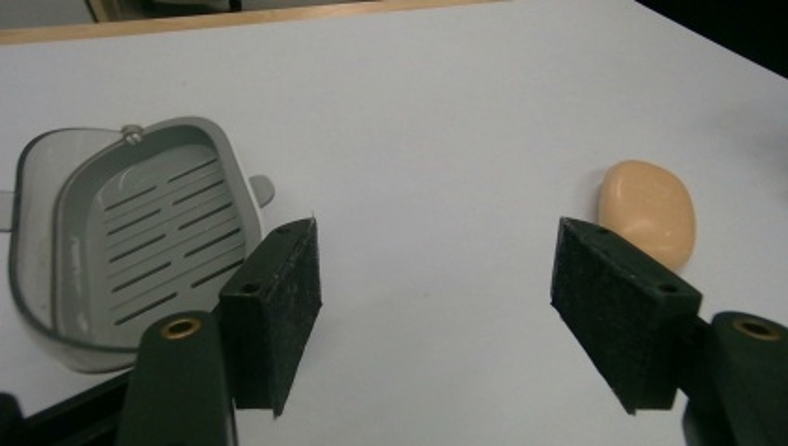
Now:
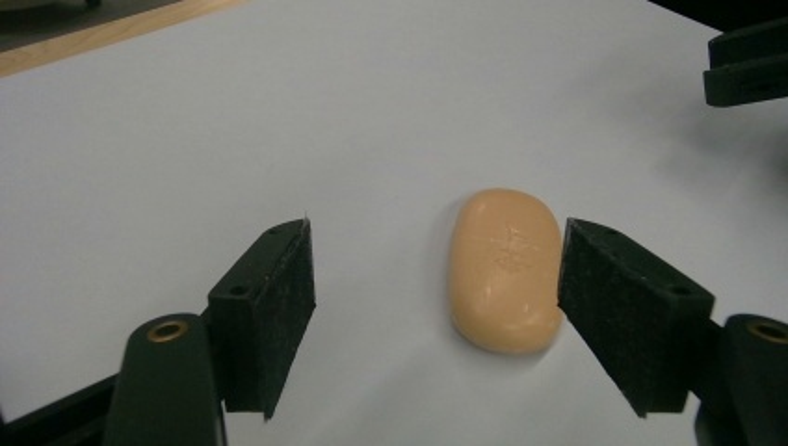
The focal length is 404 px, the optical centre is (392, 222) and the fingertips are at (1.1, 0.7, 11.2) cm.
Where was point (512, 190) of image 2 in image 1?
[649, 163]
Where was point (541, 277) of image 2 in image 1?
[679, 217]
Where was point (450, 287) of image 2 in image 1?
[601, 215]
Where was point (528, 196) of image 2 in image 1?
[663, 169]
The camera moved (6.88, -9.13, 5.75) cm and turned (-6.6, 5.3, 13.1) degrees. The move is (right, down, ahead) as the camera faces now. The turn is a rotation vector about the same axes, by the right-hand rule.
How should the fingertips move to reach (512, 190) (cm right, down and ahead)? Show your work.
Match in image 1: (649, 163)
Lens distortion: small
With the camera's turn undone = (649, 163) rotated by (6.6, -5.3, -13.1) degrees = (582, 67)
Shift in y = 67 − 190 = -123 px
Pixels from centre = 67 − 222 = -155 px
Depth = (focal length × move down − pixels from centre × move ahead) / shift = (404 × (-9.13) − (-155) × 5.75) / (-123) = (-3688.52 − (-891.25)) / (-123) = -2797.27 / (-123) = 22.7 cm
Right of the camera = (x − centre x) × depth / focal length = (512 − 392) × 22.7 / 404 = 6.7 cm
Down from the camera = (y − centre y) × depth / focal length = (190 − 222) × 22.7 / 404 = -1.8 cm
From the fingertips = (right, down, depth) − fingertips = (6.7, -1.8, 22.7) − (1.1, 0.7, 11.2) = (5.6, -2.5, 11.5) cm
If I closed now, would that point be between the fingertips? no
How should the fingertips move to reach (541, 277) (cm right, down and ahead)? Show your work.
Match in image 1: (679, 217)
Lens distortion: small
With the camera's turn undone = (679, 217) rotated by (6.6, -5.3, -13.1) degrees = (617, 114)
Shift in y = 114 − 277 = -163 px
Pixels from centre = 114 − 222 = -108 px
Depth = (focal length × move down − pixels from centre × move ahead) / shift = (404 × (-9.13) − (-108) × 5.75) / (-163) = (-3688.52 − (-621)) / (-163) = -3067.52 / (-163) = 18.8 cm
Right of the camera = (x − centre x) × depth / focal length = (541 − 392) × 18.8 / 404 = 6.9 cm
Down from the camera = (y − centre y) × depth / focal length = (277 − 222) × 18.8 / 404 = 2.6 cm
From the fingertips = (right, down, depth) − fingertips = (6.9, 2.6, 18.8) − (1.1, 0.7, 11.2) = (5.8, 1.9, 7.6) cm
If I closed now, would that point be between the fingertips? no
